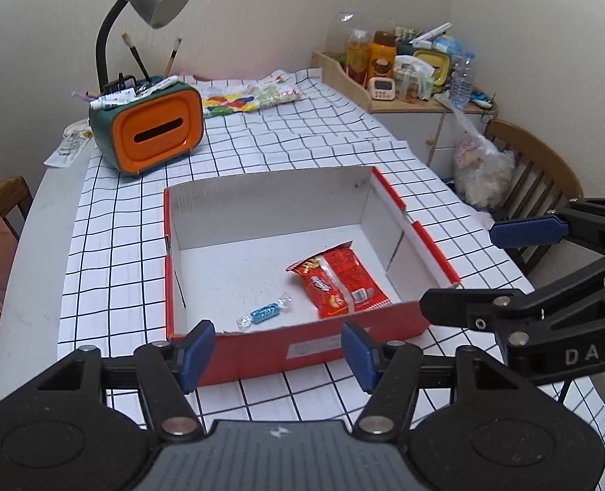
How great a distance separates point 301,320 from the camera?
0.39 m

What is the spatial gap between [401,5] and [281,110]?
2.210 feet

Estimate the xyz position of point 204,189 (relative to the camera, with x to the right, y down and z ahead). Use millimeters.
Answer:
(-121, -70, 402)

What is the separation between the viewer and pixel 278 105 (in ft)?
2.68

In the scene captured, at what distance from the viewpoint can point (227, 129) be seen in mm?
714

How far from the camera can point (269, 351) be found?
0.29 m

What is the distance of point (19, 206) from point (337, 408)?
0.79 meters

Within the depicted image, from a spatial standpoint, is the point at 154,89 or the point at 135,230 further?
the point at 154,89

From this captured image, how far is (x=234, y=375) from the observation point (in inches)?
12.44

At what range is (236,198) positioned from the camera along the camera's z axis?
42.4 cm

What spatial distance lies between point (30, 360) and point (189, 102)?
1.653ft

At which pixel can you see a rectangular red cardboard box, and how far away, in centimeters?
[282,353], 30.0 centimeters

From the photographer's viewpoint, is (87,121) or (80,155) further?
(87,121)

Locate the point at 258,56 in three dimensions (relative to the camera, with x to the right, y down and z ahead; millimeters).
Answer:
(-129, -590, 918)

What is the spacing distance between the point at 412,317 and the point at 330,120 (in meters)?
0.60

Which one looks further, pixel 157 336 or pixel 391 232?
pixel 391 232

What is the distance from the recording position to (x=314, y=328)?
27.6cm

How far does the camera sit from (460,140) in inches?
38.71
